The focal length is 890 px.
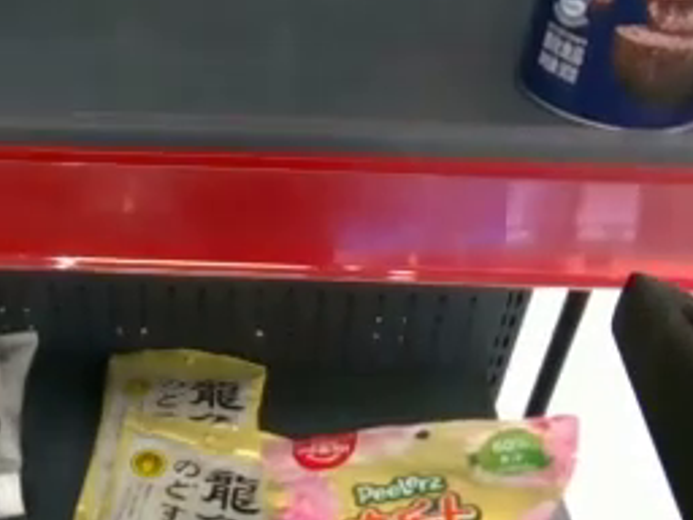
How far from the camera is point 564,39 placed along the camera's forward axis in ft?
0.975

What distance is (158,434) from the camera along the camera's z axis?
26.69 inches

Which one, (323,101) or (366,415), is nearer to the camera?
(323,101)

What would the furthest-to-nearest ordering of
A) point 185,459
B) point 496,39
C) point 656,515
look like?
point 656,515 > point 185,459 > point 496,39

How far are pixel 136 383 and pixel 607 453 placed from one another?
93.3cm

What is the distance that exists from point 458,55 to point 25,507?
0.489 meters

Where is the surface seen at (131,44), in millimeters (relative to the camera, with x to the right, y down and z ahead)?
(-80, -79, 328)

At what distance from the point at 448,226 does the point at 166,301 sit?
1.614 ft

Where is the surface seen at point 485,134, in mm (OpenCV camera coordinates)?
(42, -38, 291)

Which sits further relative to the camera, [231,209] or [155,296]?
[155,296]

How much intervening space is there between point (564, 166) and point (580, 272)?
36 millimetres

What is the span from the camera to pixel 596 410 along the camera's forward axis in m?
1.490

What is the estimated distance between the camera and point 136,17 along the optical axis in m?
0.346

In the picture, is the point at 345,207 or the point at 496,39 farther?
the point at 496,39

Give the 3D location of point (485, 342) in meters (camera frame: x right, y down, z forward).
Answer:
(0.118, 0.075, 0.801)

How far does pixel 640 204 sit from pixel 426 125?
71mm

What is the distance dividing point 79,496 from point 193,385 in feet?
0.431

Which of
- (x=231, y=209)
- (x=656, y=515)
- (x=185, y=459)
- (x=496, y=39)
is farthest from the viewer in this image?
(x=656, y=515)

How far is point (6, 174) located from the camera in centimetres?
26.9

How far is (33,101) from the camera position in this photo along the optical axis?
0.287 metres

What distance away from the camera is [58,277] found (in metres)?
0.723

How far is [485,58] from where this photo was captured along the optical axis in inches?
13.19

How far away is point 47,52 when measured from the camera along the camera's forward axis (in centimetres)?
31.8
